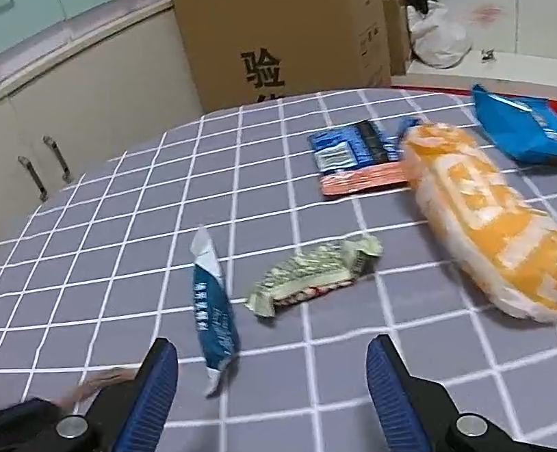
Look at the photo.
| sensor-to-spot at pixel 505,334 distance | 6.3 in |
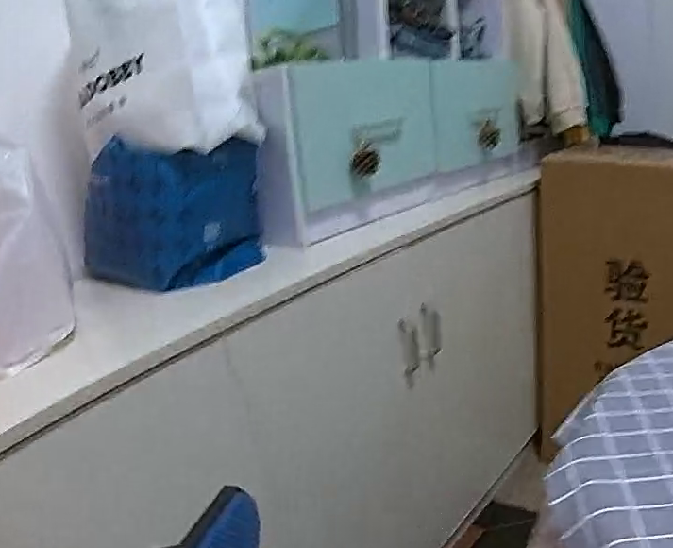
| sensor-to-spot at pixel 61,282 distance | 27.1 in |
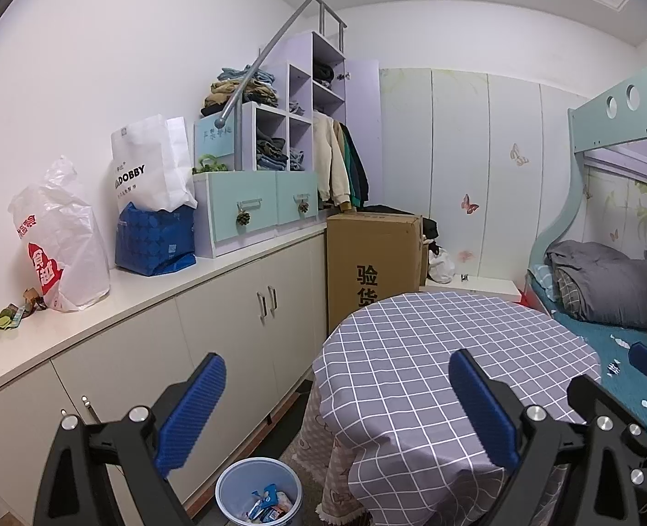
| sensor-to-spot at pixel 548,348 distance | 16.6 in |
